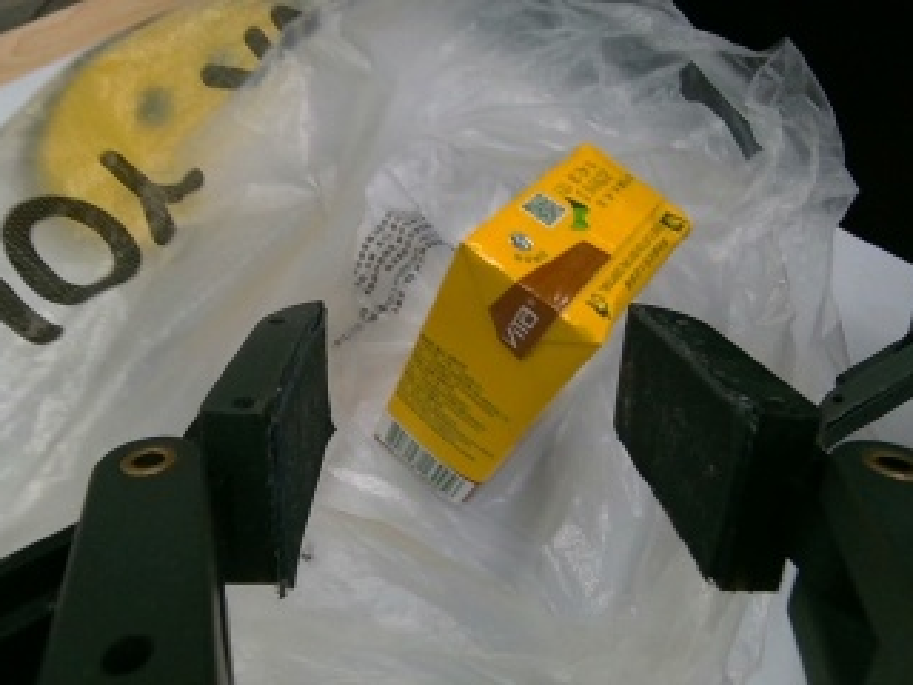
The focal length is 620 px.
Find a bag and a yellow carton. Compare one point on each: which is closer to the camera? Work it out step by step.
Bag: at (95, 346), depth ≈ 22.7 cm
Yellow carton: at (554, 264), depth ≈ 14.6 cm
Compare the depths: 14.6 < 22.7
Closer: yellow carton
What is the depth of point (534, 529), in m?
0.226
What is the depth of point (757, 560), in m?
0.076
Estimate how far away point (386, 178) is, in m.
0.291
